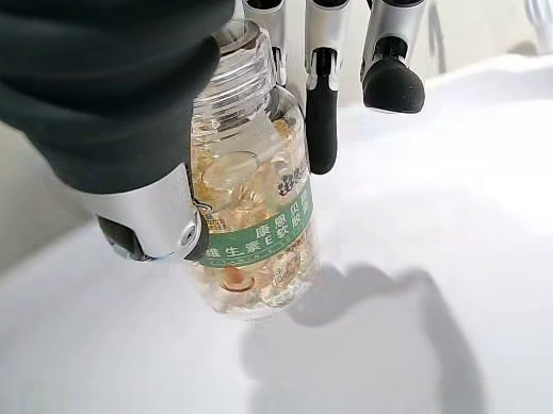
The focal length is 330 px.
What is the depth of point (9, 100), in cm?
4.4
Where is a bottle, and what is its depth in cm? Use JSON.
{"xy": [259, 264], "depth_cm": 11.0}
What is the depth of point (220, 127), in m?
0.090
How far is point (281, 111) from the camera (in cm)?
9.9
